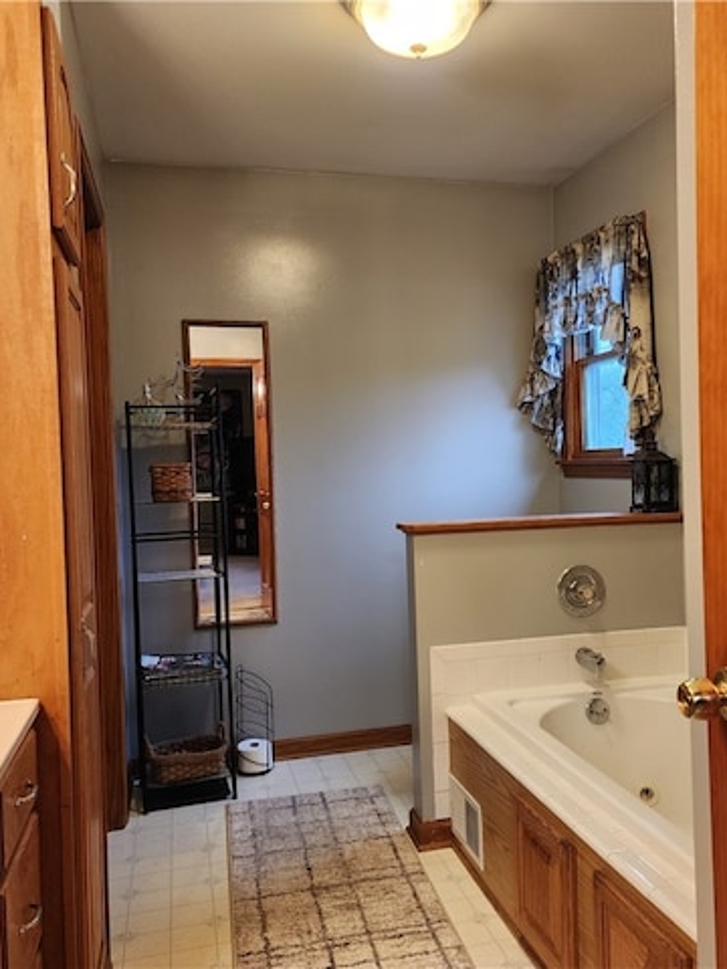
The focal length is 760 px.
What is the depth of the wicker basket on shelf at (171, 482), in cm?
301.4
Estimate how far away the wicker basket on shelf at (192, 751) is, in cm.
294.1
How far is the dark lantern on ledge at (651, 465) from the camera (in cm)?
283.6
